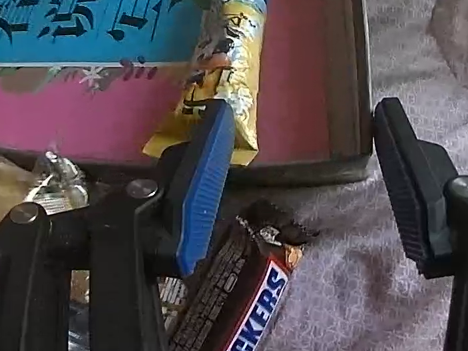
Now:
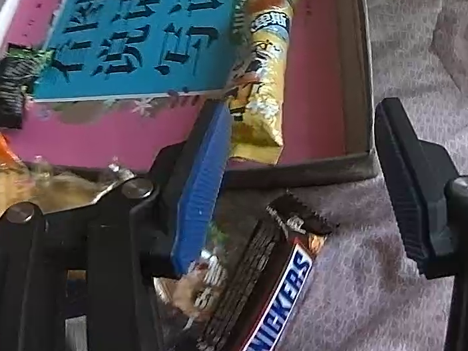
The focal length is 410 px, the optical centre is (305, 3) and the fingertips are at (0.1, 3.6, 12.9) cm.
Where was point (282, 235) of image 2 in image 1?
[254, 248]
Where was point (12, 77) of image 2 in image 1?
out of view
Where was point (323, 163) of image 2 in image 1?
[305, 165]
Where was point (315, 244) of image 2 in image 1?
[292, 258]
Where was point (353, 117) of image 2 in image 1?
[340, 108]
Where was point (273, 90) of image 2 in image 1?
[247, 77]
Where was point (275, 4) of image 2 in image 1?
out of view
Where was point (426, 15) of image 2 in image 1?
out of view
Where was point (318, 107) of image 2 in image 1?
[298, 92]
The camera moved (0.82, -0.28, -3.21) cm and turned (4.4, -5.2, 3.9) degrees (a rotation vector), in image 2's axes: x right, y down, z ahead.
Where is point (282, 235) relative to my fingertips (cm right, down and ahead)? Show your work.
Same point in image 1: (254, 248)
Lens distortion: significant, but it mostly cancels in the depth
With the camera's turn undone = (254, 248) rotated by (-4.4, 5.2, -3.9) degrees = (308, 293)
Disparity in y = 293 - 235 = 58 px
Pixels from centre = 293 - 3 = 290 px
Depth = (focal length × move down - pixels from centre × move ahead) / disparity = (410 × (-0.28) - 290 × (-3.21)) / 58 = (-114.8 - (-930.9)) / 58 = 816.1 / 58 = 14.1 cm
Right of the camera ≈ -0.9 cm
Down from the camera ≈ 9.0 cm
From the fingertips = (right, down, depth) - fingertips = (-0.9, 9.0, 14.1) - (0.1, 3.6, 12.9) = (-1.0, 5.4, 1.2) cm
Between the fingers? no
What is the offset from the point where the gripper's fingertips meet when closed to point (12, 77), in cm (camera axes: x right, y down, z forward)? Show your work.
Same point in image 1: out of view, so can't triangulate
Depth by eye ≈ 21.4 cm
Right of the camera ≈ -19.2 cm
Down from the camera ≈ 4.8 cm
From the fingertips = (right, down, depth) - fingertips = (-19.2, 4.8, 21.4) - (0.1, 3.6, 12.9) = (-19.3, 1.2, 8.5) cm
Between the fingers? no
